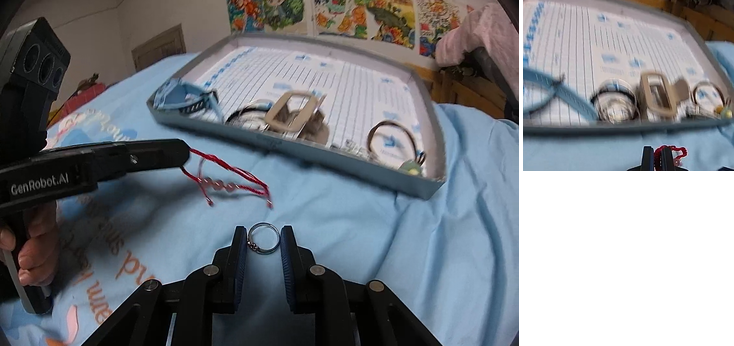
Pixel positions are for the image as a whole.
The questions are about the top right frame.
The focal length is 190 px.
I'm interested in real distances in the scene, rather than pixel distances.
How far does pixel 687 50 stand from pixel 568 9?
0.788 feet

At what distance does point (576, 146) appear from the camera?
16.3 cm

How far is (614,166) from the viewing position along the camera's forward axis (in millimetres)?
161

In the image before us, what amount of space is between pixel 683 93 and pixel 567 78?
0.130 meters

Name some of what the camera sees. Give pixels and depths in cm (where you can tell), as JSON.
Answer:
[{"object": "red cord bracelet", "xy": [673, 152]}, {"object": "tray", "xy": [565, 128], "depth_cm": 15.3}, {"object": "light blue watch", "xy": [534, 86], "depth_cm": 18.5}]

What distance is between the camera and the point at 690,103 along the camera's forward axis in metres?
0.263

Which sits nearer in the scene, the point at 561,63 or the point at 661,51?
the point at 561,63

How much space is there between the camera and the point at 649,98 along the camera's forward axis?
0.653ft

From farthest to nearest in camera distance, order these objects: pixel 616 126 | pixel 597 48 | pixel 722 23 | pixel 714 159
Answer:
pixel 722 23 > pixel 597 48 > pixel 714 159 > pixel 616 126

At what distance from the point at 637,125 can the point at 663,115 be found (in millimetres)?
32

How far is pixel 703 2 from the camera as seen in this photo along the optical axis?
830 mm

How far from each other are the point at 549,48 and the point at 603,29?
4.00 inches

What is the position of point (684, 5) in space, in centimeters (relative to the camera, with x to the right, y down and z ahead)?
(29.9, -45.8, 99.2)

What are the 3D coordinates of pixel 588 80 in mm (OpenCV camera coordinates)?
(-45, -6, 218)

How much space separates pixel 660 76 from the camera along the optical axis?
0.757 feet

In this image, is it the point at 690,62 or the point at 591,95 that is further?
the point at 690,62

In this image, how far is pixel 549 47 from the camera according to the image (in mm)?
225

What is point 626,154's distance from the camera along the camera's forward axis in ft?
0.572
